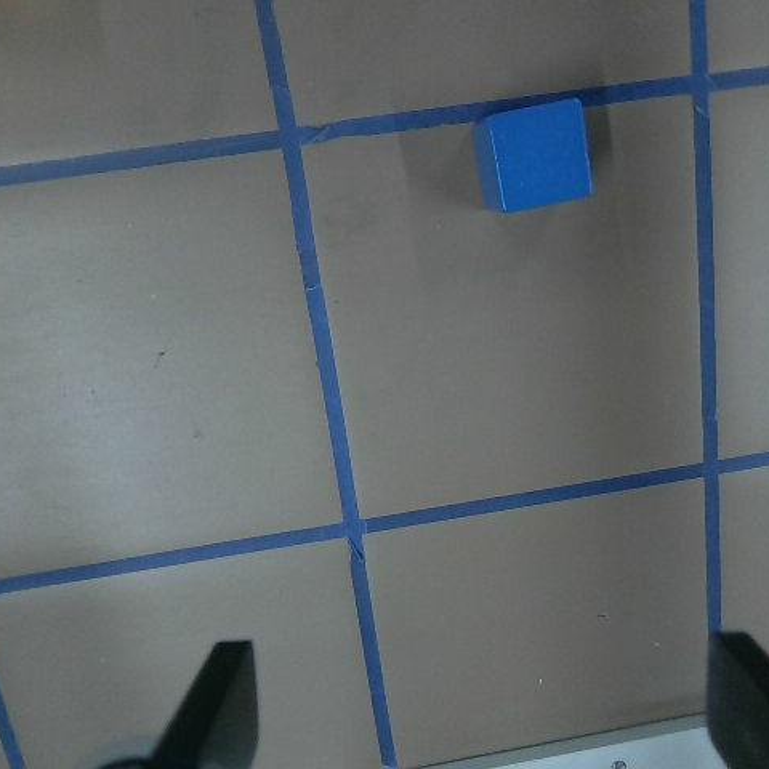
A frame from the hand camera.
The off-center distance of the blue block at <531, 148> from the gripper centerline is 0.043m to the right.
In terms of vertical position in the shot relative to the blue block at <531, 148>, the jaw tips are further down.
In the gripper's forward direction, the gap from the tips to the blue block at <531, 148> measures 0.243m.
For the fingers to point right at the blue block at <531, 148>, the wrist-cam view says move up.
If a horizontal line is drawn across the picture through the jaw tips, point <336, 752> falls below it.
